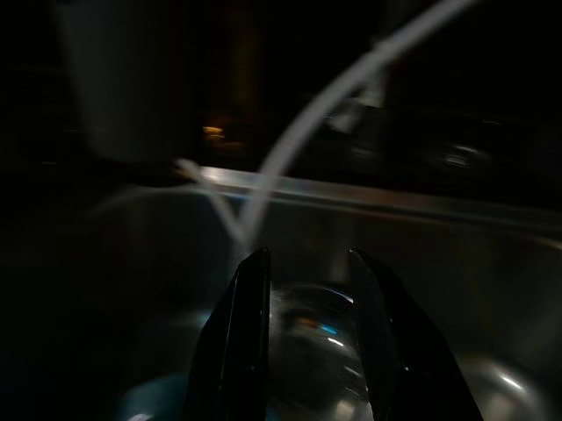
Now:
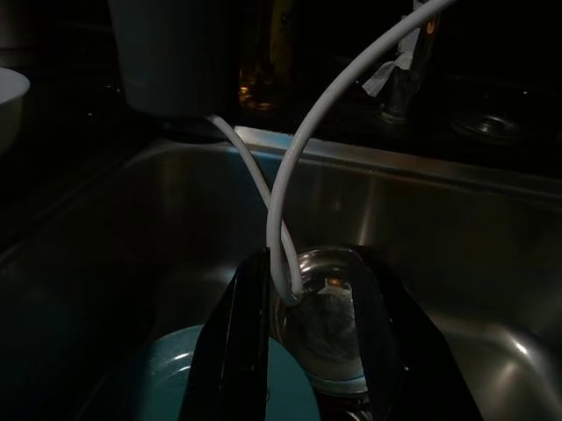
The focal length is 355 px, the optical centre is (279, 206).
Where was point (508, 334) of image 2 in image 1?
[494, 367]
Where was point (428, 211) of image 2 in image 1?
[404, 246]
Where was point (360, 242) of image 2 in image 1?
[336, 279]
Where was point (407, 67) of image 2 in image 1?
[375, 104]
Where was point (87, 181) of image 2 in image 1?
[42, 237]
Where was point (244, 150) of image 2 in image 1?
[214, 191]
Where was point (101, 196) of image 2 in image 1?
[59, 252]
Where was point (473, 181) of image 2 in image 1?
[447, 214]
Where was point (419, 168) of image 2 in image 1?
[393, 204]
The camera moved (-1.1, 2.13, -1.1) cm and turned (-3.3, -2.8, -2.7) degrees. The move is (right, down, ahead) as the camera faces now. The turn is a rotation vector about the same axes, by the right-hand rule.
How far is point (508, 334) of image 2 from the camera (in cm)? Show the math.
Same point in image 1: (494, 367)
Lens distortion: small
Without the rotation = (494, 367) rotated by (3.3, 2.8, 2.7) degrees = (505, 358)
Disparity in y = 358 - 334 = 24 px
Pixels from centre = 358 - 206 = 152 px
Depth = (focal length * move down - pixels from centre * move ahead) / disparity = (355 * 2.13 - 152 * (-1.1)) / 24 = (756.15 - (-167.2)) / 24 = 923.35 / 24 = 38.5 cm
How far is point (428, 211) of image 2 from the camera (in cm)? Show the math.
Same point in image 1: (404, 246)
Lens distortion: small
Without the rotation = (404, 246) rotated by (3.3, 2.8, 2.7) degrees = (422, 232)
Disparity in y = 232 - 211 = 21 px
Pixels from centre = 232 - 206 = 26 px
Depth = (focal length * move down - pixels from centre * move ahead) / disparity = (355 * 2.13 - 26 * (-1.1)) / 21 = (756.15 - (-28.6)) / 21 = 784.75 / 21 = 37.4 cm
